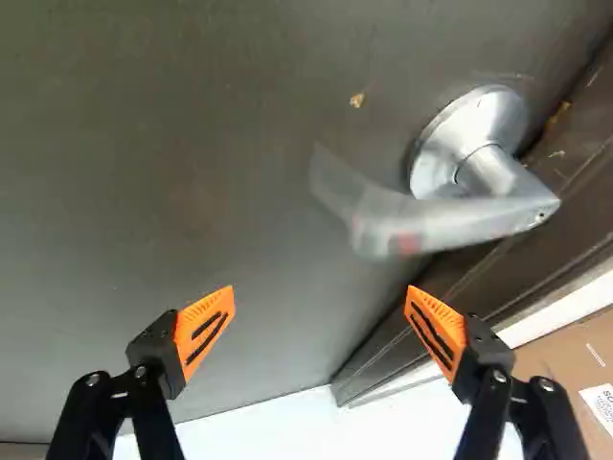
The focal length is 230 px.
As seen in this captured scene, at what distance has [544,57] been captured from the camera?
12.2cm

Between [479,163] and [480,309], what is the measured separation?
165 millimetres

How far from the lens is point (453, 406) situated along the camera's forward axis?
0.87 metres

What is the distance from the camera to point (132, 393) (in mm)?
94

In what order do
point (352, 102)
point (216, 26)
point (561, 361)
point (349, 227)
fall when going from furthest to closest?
point (561, 361) > point (349, 227) > point (352, 102) > point (216, 26)

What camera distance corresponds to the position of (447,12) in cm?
10.0

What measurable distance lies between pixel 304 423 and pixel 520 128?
0.98 meters

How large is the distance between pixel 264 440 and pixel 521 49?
1.04 meters

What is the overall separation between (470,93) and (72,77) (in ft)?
0.64

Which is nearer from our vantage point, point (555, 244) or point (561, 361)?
point (555, 244)

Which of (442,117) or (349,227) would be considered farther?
(349,227)

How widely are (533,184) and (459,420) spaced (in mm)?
1100

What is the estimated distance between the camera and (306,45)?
0.325ft

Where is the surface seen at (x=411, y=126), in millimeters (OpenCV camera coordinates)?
(59, -68, 138)

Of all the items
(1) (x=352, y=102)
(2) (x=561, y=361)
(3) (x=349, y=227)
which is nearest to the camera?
(1) (x=352, y=102)

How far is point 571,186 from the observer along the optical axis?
0.15 metres

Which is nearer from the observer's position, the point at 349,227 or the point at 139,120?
the point at 139,120

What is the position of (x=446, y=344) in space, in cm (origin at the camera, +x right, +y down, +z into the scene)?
(7.4, 5.9, 12.7)

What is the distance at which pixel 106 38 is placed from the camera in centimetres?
8.3

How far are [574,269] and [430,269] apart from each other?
132mm

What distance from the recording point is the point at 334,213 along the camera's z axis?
18.1 centimetres

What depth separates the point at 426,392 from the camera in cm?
89.5

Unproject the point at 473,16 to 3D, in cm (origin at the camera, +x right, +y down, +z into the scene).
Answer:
(7.4, -10.4, 10.2)
